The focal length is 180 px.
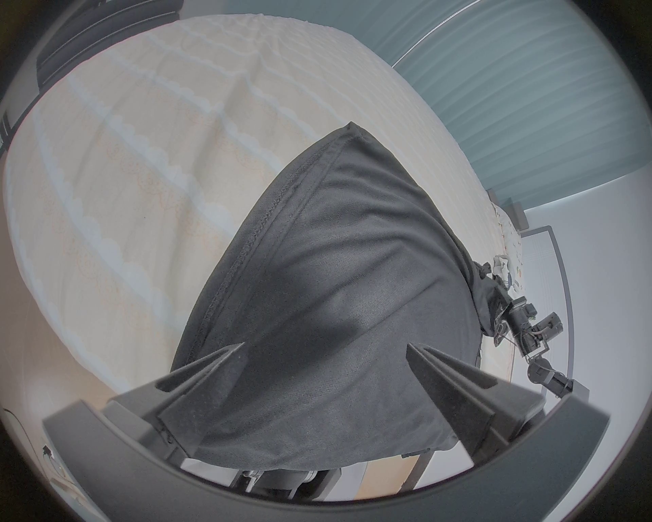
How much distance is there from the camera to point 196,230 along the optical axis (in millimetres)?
109

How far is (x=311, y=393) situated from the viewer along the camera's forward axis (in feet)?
0.405

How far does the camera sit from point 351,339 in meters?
0.153

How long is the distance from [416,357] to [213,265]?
0.140 m

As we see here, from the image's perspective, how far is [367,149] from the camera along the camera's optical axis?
218mm

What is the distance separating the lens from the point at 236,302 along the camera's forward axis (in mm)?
113

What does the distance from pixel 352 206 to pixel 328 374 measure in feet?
0.539

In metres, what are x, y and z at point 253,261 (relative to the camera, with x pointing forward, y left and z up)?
(0.124, 0.053, 0.000)

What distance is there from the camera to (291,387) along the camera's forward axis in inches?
4.61

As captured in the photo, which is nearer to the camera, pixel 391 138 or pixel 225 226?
pixel 225 226

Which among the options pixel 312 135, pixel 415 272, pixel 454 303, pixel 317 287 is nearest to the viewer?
pixel 317 287

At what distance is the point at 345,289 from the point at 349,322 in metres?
0.030

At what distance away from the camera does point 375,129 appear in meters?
0.267

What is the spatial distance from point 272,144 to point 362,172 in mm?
110

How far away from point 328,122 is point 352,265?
0.200 m

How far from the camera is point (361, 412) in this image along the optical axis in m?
0.141

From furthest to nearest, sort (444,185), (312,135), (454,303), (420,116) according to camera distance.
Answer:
(420,116) > (444,185) > (454,303) > (312,135)

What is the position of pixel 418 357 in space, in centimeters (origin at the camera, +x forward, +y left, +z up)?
(7.8, -4.8, -4.9)

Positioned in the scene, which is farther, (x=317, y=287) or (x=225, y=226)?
(x=317, y=287)

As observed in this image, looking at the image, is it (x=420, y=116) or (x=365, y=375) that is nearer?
(x=365, y=375)

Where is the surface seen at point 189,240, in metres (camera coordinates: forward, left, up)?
(0.105, 0.096, 0.015)

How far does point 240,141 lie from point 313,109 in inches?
5.14

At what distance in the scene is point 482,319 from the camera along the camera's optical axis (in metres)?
0.346
